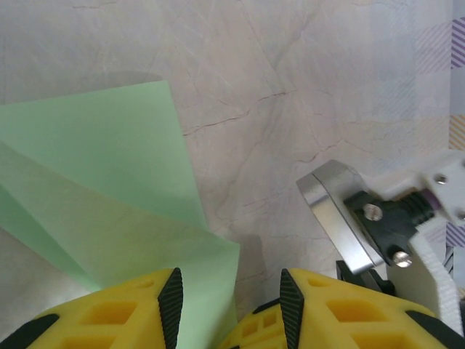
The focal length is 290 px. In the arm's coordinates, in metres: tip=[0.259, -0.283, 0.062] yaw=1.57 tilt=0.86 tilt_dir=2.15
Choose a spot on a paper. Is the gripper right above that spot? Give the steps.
Paper: at (99, 192)
Where the gripper would land: (159, 254)
Error right in the picture ≈ -0.025 m
Error up in the picture ≈ 0.029 m
Picture right, in the arm's axes = (cos(yaw), sin(yaw)) = (cos(1.57), sin(1.57)) = (0.001, 1.000)
Picture up, in the arm's axes = (-sin(yaw), cos(yaw)) = (-1.000, 0.001)
Move = error right × picture right + error up × picture up = -0.025 × (0.001, 1.000) + 0.029 × (-1.000, 0.001) = (-0.029, -0.025) m
New position = tip + move = (0.259, -0.283) + (-0.029, -0.025) = (0.230, -0.308) m
Length of the move = √((-0.029)² + (-0.025)²) = 0.038 m
Lined up (within 0.02 m)? 0.038 ≥ 0.02, so no
